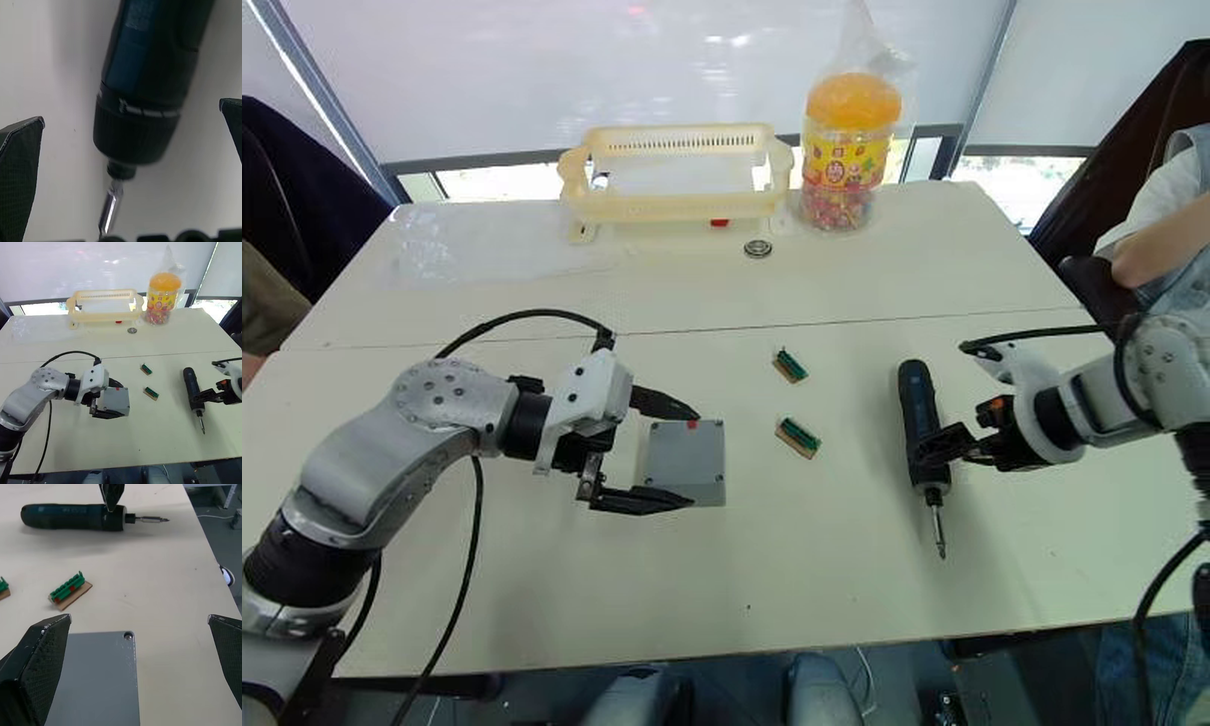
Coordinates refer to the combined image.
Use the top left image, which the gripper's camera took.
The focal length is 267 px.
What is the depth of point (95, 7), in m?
0.145
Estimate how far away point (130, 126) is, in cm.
11.7
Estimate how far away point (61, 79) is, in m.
0.164
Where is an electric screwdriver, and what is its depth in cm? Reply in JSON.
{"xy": [165, 34], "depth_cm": 10.3}
